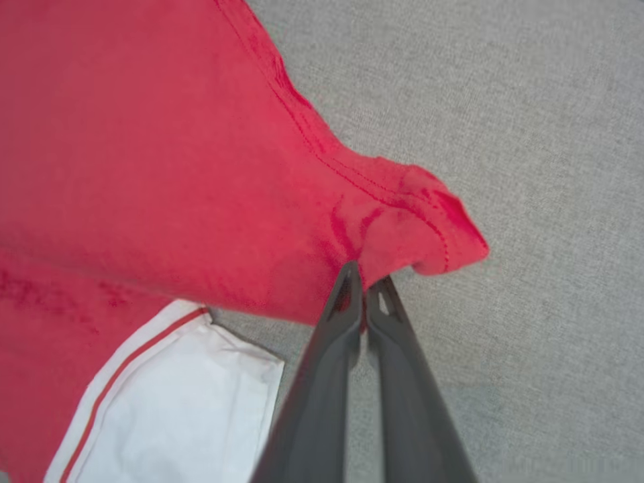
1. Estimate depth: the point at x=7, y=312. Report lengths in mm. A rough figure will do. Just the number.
192
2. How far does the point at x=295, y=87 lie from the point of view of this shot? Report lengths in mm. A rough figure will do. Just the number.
197
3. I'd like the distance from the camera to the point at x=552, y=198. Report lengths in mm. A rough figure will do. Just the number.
180
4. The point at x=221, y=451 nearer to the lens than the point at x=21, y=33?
yes
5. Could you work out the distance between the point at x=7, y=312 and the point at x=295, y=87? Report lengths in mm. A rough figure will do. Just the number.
208
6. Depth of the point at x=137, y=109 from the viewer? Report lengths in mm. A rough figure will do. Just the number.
193
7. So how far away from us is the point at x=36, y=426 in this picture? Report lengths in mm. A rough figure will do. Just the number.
187
